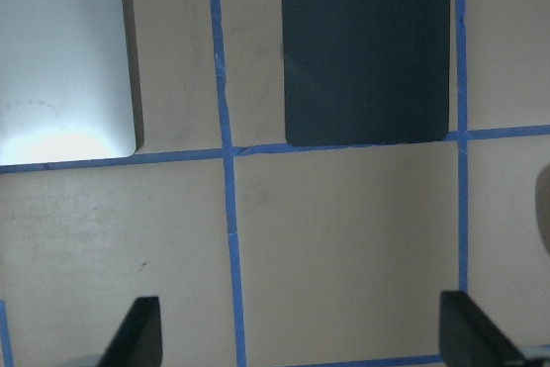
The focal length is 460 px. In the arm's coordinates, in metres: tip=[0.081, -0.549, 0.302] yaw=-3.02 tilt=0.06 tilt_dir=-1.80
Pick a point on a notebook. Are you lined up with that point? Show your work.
Notebook: at (38, 89)
Where the gripper would land: (270, 178)
Offset right in the image ~ -0.222 m
Offset up in the image ~ 0.095 m
Image right, in the arm's axes = (cos(yaw), sin(yaw)) = (cos(-3.02), sin(-3.02)) = (-0.993, -0.121)
Image up, in the arm's axes = (-sin(yaw), cos(yaw)) = (0.121, -0.993)
Move = offset right * image right + offset up * image up = -0.222 * (-0.993, -0.121) + 0.095 * (0.121, -0.993) = (0.232, -0.067) m
Goal = tip + move = (0.081, -0.549) + (0.232, -0.067) = (0.313, -0.616) m
Distance to move = sqrt(0.232**2 + (-0.067)**2) = 0.241 m
Lined up (within 0.02 m)? 0.241 >= 0.02, so no
